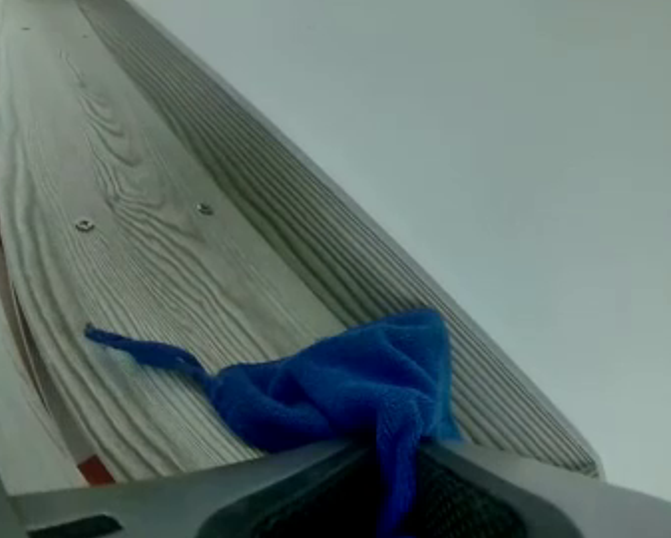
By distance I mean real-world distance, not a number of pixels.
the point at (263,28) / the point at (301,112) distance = 7.0 cm
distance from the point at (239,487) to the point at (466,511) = 6.2 cm
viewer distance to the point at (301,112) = 16.3 cm
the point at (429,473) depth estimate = 8.2 cm
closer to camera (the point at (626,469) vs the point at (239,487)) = the point at (239,487)
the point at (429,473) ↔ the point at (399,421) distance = 2.1 cm
